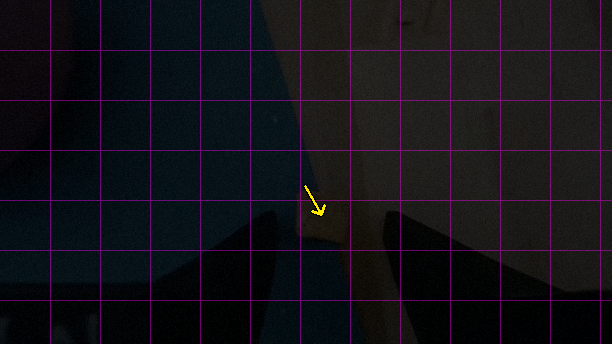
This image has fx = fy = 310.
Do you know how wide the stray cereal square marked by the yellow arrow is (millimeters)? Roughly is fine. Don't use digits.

eighteen millimetres

